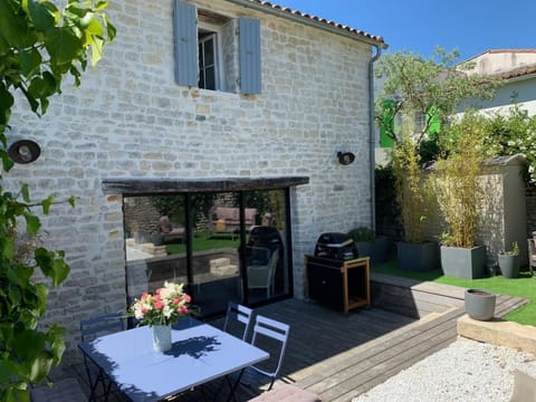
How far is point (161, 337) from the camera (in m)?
3.855
